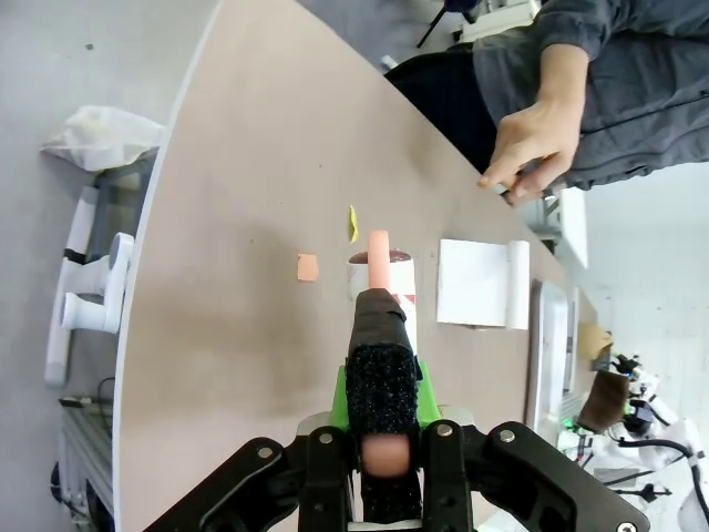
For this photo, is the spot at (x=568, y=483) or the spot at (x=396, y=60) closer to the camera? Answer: spot at (x=568, y=483)
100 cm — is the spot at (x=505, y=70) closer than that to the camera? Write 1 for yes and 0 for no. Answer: 1
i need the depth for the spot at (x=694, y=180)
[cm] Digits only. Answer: 304.5
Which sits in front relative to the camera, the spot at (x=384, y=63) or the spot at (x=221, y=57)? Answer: spot at (x=221, y=57)
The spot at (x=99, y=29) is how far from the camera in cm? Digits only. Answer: 78.1
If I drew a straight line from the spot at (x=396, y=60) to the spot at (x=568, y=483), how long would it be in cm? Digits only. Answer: 266.7
